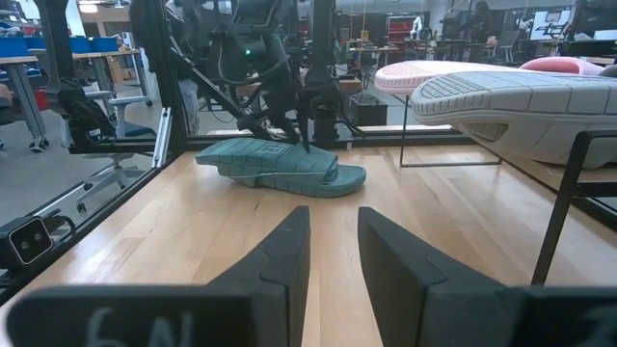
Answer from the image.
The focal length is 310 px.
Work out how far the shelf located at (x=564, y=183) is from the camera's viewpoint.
Around 215 millimeters.
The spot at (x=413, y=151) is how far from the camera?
Around 723 millimeters.
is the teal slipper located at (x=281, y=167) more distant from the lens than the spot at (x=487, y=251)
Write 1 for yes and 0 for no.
1
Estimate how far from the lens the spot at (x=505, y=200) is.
Around 493 millimeters.
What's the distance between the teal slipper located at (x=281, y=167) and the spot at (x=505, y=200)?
Around 365 millimeters.
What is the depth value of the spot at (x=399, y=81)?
Around 336 millimeters.
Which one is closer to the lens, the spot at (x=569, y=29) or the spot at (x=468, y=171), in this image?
The spot at (x=468, y=171).
